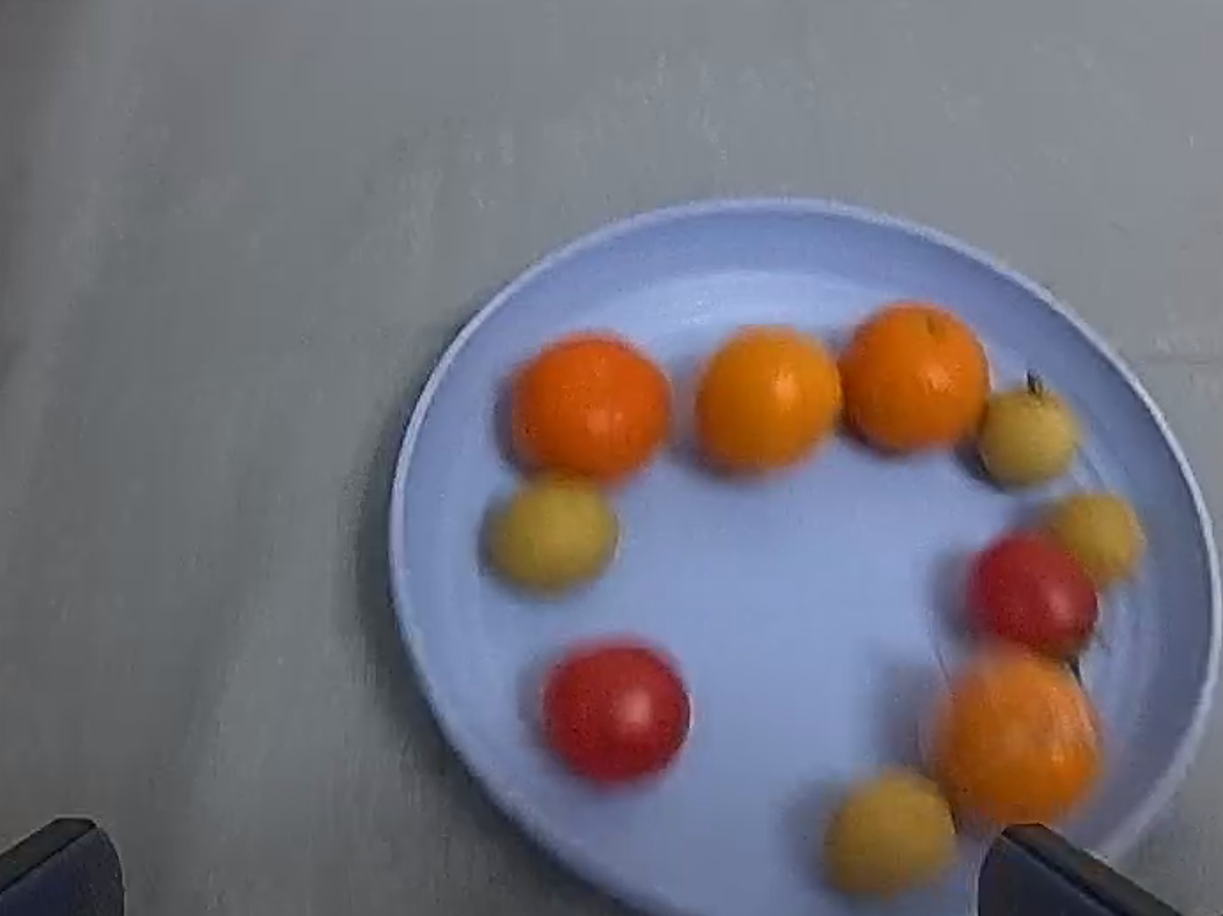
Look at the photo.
Q: Toward the yellow fruit at (892, 835), how far does the light blue plate at (777, 610) need to go in each camera direction: left/right, up/down, forward/back?
A: right by 0.7 inches / down by 1.7 inches / back by 1.8 inches
B: right by 0.7 inches / up by 1.7 inches / back by 1.8 inches
A: A
Q: Is the yellow fruit at (892, 835) wider than a width of 0.6 inches?
A: Yes
B: No
A: A
